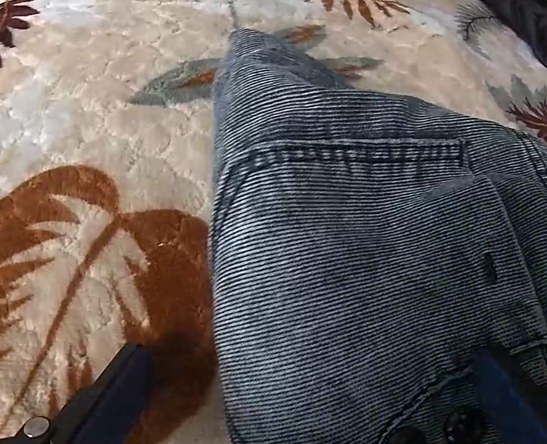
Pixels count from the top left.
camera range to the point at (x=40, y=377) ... 9.9cm.
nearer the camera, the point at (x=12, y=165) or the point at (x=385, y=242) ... The point at (x=385, y=242).
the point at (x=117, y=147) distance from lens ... 15.5cm.
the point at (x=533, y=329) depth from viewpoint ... 9.6cm.
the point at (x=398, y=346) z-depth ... 9.7cm.
